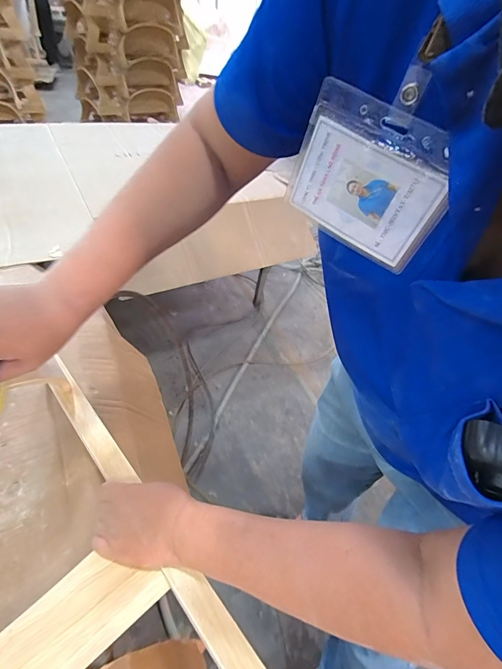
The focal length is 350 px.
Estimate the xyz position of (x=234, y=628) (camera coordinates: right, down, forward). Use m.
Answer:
(-0.016, 0.280, 0.338)

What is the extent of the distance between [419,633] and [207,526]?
0.185 metres

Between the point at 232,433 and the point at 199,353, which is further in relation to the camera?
the point at 199,353

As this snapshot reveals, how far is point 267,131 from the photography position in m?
0.292

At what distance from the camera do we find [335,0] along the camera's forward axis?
20.3 centimetres

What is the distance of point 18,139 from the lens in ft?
4.895

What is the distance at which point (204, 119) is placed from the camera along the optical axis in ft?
1.152

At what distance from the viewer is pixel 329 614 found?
270mm

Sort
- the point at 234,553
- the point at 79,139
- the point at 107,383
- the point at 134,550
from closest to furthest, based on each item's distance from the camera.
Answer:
1. the point at 234,553
2. the point at 134,550
3. the point at 107,383
4. the point at 79,139

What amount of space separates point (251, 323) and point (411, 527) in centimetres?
137.0

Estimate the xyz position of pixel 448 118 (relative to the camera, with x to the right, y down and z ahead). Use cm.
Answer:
(9.5, -10.4, 17.1)

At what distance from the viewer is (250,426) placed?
1335 millimetres

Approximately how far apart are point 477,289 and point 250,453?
1.175m

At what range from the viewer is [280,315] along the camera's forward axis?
1.887 m

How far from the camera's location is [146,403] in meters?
0.697

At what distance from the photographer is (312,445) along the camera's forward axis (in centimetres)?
70.3

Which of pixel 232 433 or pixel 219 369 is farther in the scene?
pixel 219 369

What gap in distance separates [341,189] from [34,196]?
1.256m

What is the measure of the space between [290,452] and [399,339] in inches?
43.80

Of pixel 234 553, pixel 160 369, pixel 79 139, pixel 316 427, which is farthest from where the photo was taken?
pixel 79 139

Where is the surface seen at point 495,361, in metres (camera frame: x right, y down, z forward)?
(0.128, 0.014, 0.185)

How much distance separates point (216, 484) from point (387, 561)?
3.193 feet
